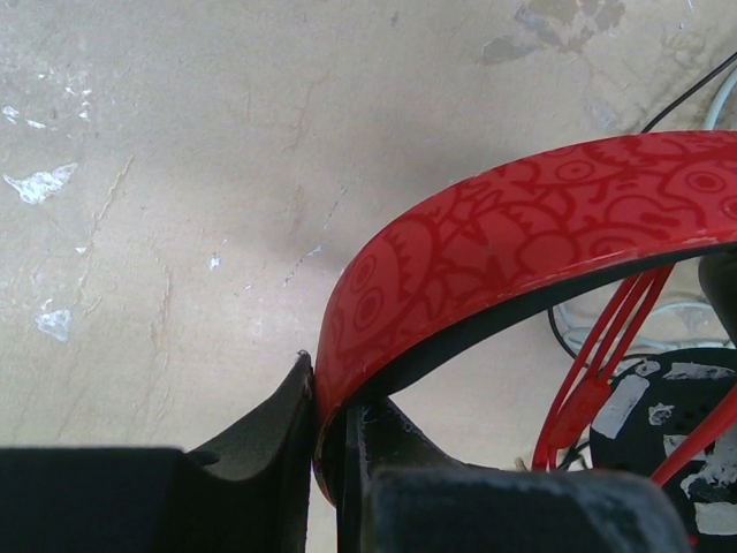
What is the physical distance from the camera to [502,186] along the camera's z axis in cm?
9.2

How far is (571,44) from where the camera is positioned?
0.283m

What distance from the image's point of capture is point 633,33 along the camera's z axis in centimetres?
29.2

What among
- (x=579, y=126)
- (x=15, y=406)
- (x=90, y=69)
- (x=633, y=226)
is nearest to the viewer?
(x=633, y=226)

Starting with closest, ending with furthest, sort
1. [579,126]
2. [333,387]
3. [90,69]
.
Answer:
[333,387] → [90,69] → [579,126]

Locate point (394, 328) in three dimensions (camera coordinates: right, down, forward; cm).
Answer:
(0.5, 1.0, 9.1)

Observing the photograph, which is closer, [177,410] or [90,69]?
[90,69]

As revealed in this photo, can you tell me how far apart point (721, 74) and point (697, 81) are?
0.063ft

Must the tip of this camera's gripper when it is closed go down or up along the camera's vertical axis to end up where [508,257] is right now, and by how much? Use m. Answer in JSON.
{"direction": "up", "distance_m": 0.030}

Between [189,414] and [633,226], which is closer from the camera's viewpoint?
[633,226]

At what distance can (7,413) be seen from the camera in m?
0.257

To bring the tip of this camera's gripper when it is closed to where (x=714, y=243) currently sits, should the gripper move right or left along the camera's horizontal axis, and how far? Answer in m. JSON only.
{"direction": "right", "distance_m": 0.062}

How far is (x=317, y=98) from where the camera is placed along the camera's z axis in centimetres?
25.4

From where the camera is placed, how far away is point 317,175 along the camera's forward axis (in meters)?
0.266

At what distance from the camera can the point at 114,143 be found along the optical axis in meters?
0.235

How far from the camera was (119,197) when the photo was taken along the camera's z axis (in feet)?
0.795

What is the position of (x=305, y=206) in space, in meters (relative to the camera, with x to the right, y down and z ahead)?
(-0.034, -0.038, 0.269)

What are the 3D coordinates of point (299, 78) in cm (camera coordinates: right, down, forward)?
(-3.5, -9.9, 24.9)

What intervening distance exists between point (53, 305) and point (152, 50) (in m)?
0.135

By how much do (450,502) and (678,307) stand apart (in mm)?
398

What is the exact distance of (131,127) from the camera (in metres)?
0.235

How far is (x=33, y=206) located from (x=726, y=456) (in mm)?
295

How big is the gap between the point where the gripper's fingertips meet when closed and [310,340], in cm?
14.7

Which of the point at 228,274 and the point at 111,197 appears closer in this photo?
the point at 111,197

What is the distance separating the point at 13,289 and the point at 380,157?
198 millimetres

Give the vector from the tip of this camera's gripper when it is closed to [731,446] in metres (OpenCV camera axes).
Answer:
(0.119, 0.026, 0.002)

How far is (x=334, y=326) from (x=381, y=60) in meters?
0.196
